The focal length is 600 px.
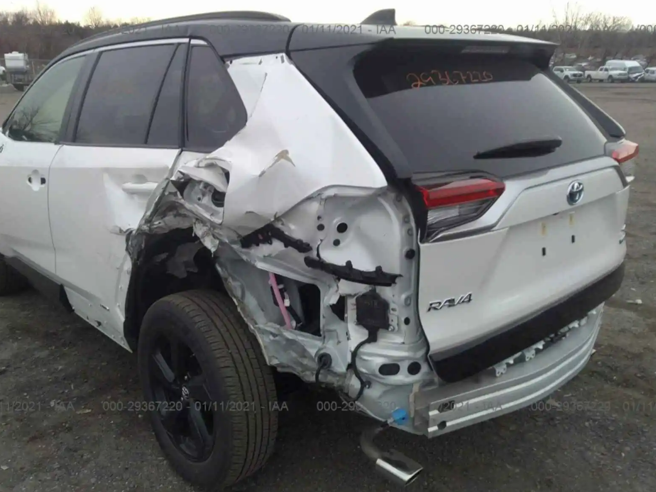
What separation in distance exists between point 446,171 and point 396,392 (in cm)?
78

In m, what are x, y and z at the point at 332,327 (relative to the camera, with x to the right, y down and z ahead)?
(0.01, 0.29, 2.11)

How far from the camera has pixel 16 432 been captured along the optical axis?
3.03m

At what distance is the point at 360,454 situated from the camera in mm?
2888

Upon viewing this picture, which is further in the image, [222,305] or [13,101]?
[13,101]

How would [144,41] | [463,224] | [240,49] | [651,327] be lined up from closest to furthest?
[463,224] → [240,49] → [144,41] → [651,327]

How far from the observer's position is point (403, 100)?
86.7 inches

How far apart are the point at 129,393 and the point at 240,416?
1.34m

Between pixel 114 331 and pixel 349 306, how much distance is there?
1.62 meters

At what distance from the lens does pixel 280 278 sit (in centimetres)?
227

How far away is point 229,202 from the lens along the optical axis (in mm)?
2167

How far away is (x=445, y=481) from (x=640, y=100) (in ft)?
93.7

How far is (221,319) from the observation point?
7.93 ft

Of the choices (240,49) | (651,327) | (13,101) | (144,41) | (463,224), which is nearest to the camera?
(463,224)

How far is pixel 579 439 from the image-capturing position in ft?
9.87

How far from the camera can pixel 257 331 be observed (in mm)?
2339

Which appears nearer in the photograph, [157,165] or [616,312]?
[157,165]

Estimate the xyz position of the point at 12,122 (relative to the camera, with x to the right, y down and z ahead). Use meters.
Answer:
(-2.22, -0.87, 4.17)

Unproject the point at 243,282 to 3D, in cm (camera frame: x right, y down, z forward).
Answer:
(-34, 15, 243)

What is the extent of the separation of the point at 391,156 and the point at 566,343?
122 centimetres

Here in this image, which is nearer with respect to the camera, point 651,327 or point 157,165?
point 157,165

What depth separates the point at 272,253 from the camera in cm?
216

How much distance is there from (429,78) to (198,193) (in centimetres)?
101
